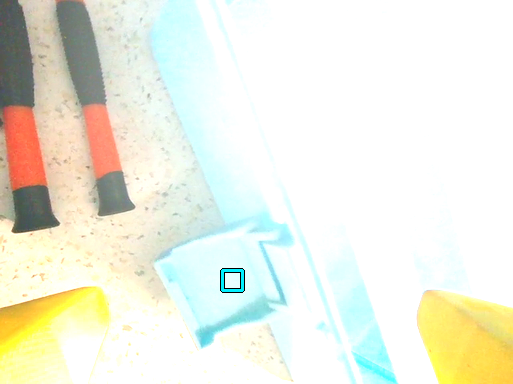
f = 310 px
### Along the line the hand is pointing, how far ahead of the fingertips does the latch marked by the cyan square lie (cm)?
3.8

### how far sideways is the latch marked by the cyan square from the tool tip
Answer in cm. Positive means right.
-1.2

